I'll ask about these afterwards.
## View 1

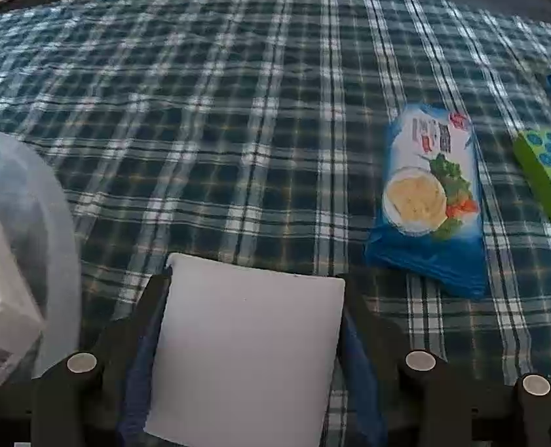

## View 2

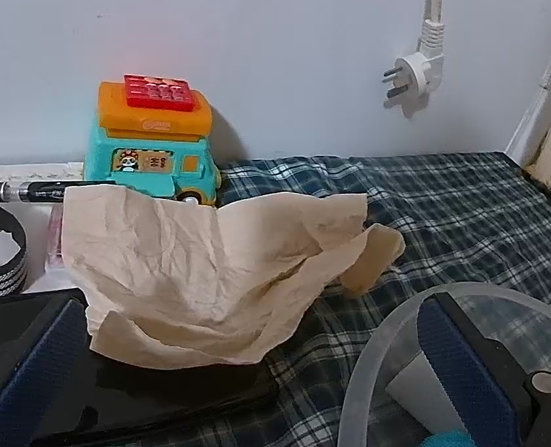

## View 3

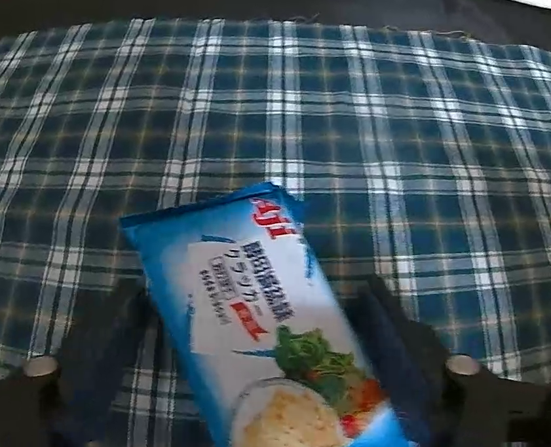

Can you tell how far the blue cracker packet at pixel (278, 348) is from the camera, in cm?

The depth is 10.0 cm.

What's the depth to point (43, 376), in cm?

It's 6.9 cm away.

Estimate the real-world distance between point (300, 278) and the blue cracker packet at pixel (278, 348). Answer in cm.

Straight line: 2.0 cm.

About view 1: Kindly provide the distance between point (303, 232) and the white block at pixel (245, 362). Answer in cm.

Close to 8.5 cm.

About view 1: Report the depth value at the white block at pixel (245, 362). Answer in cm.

Maybe 9.2 cm.

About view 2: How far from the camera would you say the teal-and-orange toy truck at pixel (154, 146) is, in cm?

It's roughly 21.3 cm from the lens.

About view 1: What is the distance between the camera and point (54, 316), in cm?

Roughly 11.3 cm.

